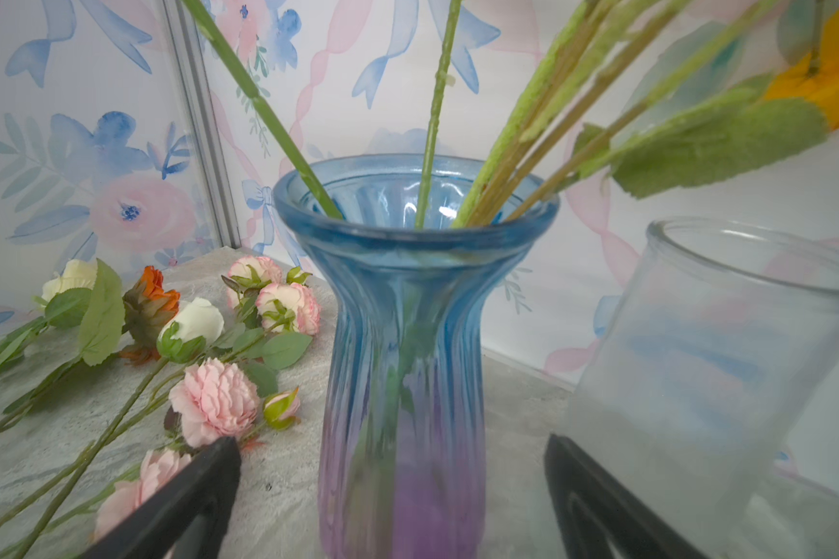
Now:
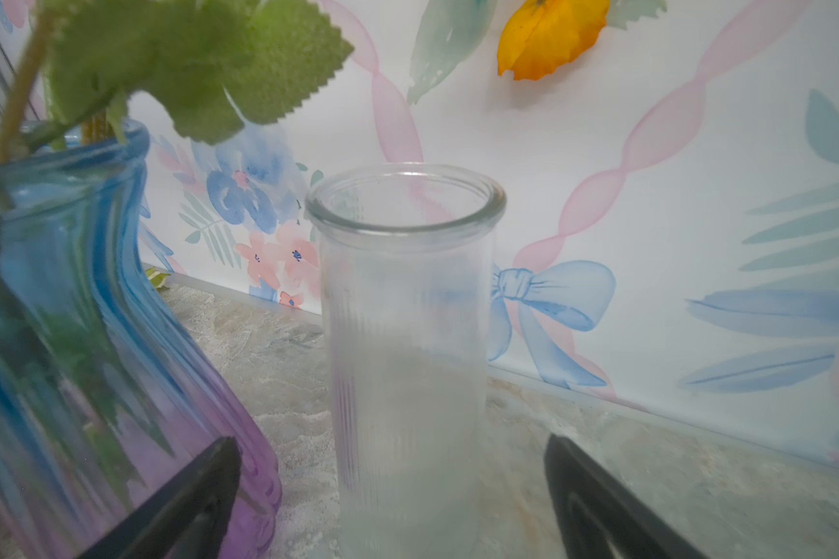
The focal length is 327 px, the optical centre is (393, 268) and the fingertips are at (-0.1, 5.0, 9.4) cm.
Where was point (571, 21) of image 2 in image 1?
out of view
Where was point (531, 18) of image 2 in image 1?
[798, 89]
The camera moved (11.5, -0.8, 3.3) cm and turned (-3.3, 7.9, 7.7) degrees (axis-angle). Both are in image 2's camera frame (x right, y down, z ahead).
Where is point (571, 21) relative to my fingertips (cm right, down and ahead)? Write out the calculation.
In image 1: out of view, so can't triangulate
Depth ~ 17.5 cm
Right of the camera ~ 9.7 cm
Down from the camera ~ -12.5 cm
From the fingertips = (right, down, depth) - fingertips = (9.7, -12.5, 17.5) - (-0.1, 5.0, 9.4) = (9.8, -17.5, 8.1) cm
Would the fingertips close on that exact spot? no
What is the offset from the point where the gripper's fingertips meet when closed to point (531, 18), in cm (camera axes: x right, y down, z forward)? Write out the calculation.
In image 1: (798, 89)
Lens distortion: small
With the camera's turn undone = (798, 89) rotated by (3.3, -7.9, -7.7) degrees = (687, 46)
Disparity in x = 687 - 531 = 156 px
Pixels from centre = 687 - 393 = 294 px
Depth = (focal length * move right - pixels from centre * move ahead) / disparity = (327 * 11.5 - 294 * 3.3) / 156 = (3760.5 - 970.2) / 156 = 2790.3 / 156 = 17.9 cm
Right of the camera ~ 7.6 cm
Down from the camera ~ -12.9 cm
From the fingertips = (right, down, depth) - fingertips = (7.6, -12.9, 17.9) - (-0.1, 5.0, 9.4) = (7.7, -17.9, 8.5) cm
Would the fingertips close on that exact spot? no
